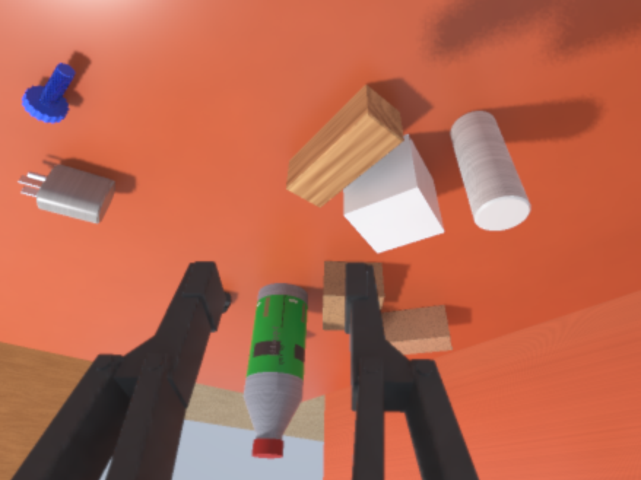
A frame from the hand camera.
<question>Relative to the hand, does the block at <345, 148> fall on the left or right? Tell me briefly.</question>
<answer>Right, no doubt.</answer>
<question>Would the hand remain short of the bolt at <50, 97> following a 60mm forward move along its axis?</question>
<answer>yes</answer>
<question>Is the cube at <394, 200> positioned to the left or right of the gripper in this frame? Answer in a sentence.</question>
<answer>For the cube at <394, 200>, it's right.</answer>
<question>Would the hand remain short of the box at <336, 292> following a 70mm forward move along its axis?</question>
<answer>yes</answer>
